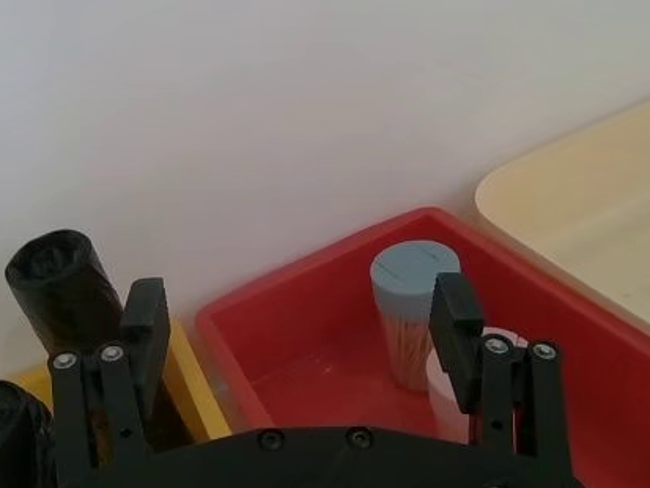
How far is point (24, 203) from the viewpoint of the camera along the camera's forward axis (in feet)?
1.054

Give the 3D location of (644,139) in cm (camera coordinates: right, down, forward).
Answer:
(25.0, -8.2, 50.1)

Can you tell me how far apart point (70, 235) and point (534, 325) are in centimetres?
25.3

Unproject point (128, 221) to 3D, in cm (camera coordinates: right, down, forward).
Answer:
(-11.4, -1.3, 35.1)

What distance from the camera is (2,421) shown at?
0.191 metres

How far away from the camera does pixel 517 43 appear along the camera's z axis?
42.0cm

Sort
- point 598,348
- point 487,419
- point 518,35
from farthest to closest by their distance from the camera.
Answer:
point 518,35 → point 598,348 → point 487,419

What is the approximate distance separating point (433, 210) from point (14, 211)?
0.859 ft

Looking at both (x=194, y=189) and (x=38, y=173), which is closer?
(x=38, y=173)

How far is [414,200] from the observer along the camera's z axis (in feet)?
1.432

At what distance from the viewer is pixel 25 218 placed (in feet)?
1.066

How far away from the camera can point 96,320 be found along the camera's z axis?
28.0 centimetres

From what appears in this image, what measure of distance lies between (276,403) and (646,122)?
0.357 metres

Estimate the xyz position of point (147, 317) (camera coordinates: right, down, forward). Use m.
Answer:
(-0.046, 0.019, 0.159)

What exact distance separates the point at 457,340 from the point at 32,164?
251mm

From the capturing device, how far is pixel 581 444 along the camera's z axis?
33.3cm

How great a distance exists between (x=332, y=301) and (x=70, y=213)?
17.6cm

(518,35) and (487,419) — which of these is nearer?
(487,419)

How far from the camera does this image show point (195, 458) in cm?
11.4

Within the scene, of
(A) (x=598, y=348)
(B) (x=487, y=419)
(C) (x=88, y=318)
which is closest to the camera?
(B) (x=487, y=419)

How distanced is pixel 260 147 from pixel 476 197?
0.153 meters

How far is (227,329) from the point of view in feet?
1.257
